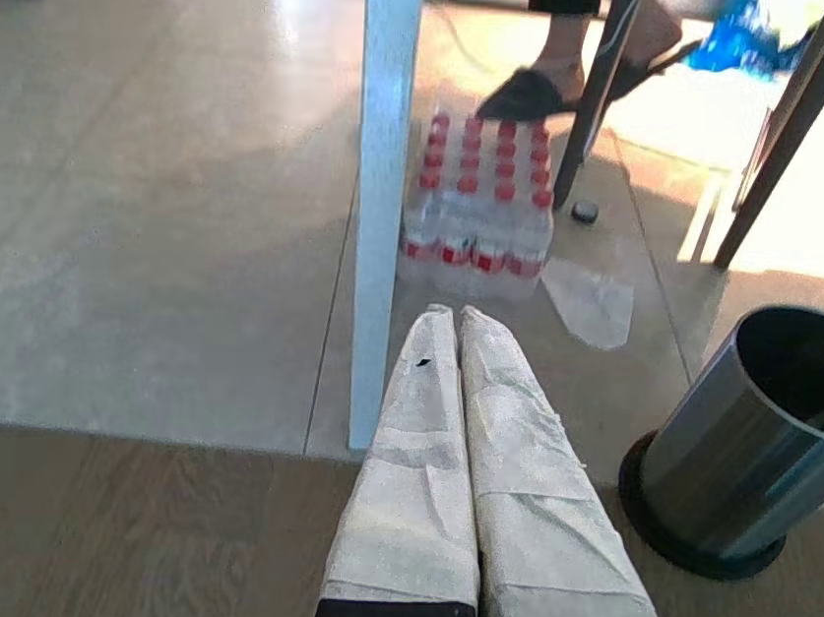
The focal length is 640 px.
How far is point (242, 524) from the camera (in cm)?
84.4
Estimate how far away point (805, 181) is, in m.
1.535
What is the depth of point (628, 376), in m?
1.069
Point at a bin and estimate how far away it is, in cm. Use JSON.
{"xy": [811, 388], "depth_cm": 79.4}
